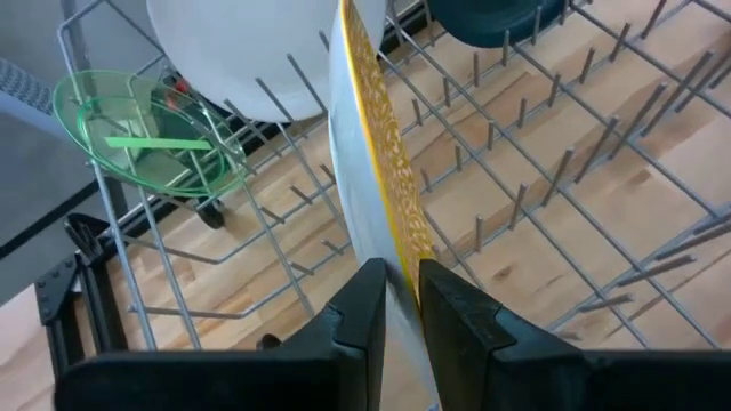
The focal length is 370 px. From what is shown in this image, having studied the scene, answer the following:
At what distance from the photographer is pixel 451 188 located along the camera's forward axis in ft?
1.183

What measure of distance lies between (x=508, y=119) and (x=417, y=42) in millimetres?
143

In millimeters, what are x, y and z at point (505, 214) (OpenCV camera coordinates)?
(126, 5, 340)

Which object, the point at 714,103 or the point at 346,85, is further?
the point at 714,103

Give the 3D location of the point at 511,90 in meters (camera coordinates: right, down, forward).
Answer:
(0.144, -0.120, 0.375)

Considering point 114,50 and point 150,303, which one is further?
point 114,50

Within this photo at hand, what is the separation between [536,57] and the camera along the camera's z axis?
378 mm

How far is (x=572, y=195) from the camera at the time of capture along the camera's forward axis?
0.329 metres

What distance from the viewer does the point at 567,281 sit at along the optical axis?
1.013 feet

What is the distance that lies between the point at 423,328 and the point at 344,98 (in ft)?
0.230

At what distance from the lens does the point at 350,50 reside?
11.2 cm

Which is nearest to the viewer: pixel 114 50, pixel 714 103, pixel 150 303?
pixel 714 103

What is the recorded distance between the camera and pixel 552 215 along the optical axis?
32.9 cm

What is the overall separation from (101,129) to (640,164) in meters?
0.455

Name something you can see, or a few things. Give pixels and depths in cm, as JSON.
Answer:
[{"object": "speckled plate", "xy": [377, 182], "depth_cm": 10.4}]

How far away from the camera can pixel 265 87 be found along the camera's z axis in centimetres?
32.4

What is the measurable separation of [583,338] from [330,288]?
0.726 feet

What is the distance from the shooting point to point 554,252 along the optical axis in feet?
1.044
